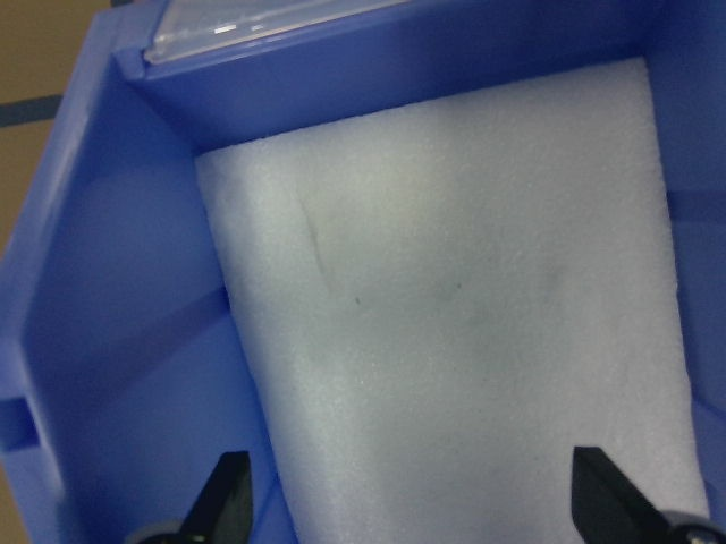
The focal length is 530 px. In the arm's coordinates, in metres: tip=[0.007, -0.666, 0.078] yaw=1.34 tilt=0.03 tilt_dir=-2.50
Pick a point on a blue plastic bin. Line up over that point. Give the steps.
Blue plastic bin: pixel (127, 390)
Spot straight below the gripper: (400, 403)
Gap right in the picture ≈ -0.075 m
Gap up in the picture ≈ 0.030 m
Picture right, in the arm's axes = (cos(yaw), sin(yaw)) = (cos(1.34), sin(1.34)) = (0.229, 0.973)
Picture up, in the arm's axes = (-sin(yaw), cos(yaw)) = (-0.973, 0.229)
Move = gap right × picture right + gap up × picture up = -0.075 × (0.229, 0.973) + 0.030 × (-0.973, 0.229) = (-0.046, -0.066) m
Goal = tip + move = (0.007, -0.666) + (-0.046, -0.066) = (-0.039, -0.732) m
Distance to move = √((-0.046)² + (-0.066)²) = 0.080 m
Lined up already (within 0.02 m)? 0.080 ≥ 0.02, so no
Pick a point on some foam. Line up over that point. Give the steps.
Foam: pixel (449, 277)
Spot straight below the gripper: (400, 403)
Gap right in the picture ≈ 0.020 m
Gap up in the picture ≈ 0.052 m
Picture right, in the arm's axes = (cos(yaw), sin(yaw)) = (cos(1.34), sin(1.34)) = (0.229, 0.973)
Picture up, in the arm's axes = (-sin(yaw), cos(yaw)) = (-0.973, 0.229)
Move = gap right × picture right + gap up × picture up = 0.020 × (0.229, 0.973) + 0.052 × (-0.973, 0.229) = (-0.046, 0.031) m
Goal = tip + move = (0.007, -0.666) + (-0.046, 0.031) = (-0.039, -0.635) m
Distance to move = √((-0.046)² + 0.031²) = 0.055 m
Lined up already (within 0.02 m)? 0.055 ≥ 0.02, so no
